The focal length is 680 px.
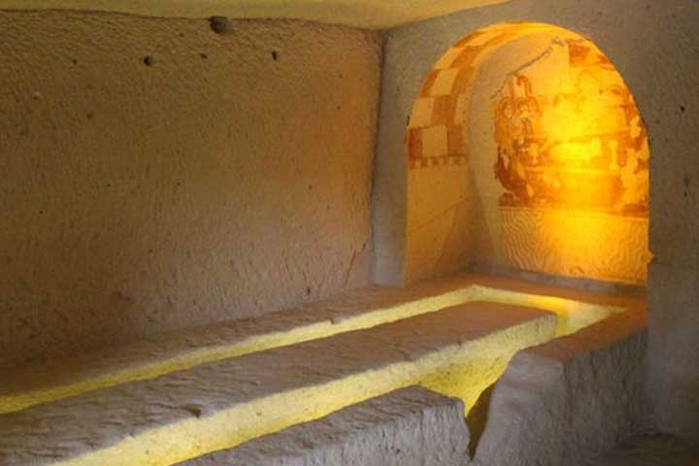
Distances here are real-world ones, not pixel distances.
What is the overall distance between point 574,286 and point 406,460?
2.39 metres

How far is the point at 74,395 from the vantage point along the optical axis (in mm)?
2828

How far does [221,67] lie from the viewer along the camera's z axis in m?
3.79

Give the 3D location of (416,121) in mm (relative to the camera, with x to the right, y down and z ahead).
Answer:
(442, -738, 4484)

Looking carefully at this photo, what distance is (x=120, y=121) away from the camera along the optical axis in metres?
3.45

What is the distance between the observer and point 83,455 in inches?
90.7

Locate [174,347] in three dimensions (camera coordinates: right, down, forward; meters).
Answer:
(-0.90, 0.58, 3.46)

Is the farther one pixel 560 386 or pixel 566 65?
pixel 566 65

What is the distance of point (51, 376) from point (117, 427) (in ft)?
2.67

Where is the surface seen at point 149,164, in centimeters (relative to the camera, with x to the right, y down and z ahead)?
(-106, -36, 359)

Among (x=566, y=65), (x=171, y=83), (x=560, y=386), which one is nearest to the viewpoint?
(x=560, y=386)

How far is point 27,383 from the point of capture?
3.00 meters

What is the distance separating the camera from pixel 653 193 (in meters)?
3.29

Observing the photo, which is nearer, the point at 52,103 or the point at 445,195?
the point at 52,103

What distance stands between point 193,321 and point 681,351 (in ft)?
8.38

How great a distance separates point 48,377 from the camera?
3.08 metres

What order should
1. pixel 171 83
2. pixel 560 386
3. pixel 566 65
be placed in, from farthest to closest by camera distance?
1. pixel 566 65
2. pixel 171 83
3. pixel 560 386

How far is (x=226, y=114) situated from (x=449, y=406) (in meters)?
2.12

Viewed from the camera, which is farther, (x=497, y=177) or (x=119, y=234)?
(x=497, y=177)

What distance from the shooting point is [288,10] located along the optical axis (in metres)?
3.82

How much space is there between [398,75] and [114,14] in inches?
72.6

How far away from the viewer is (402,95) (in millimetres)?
4441

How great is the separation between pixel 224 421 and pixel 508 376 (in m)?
1.31
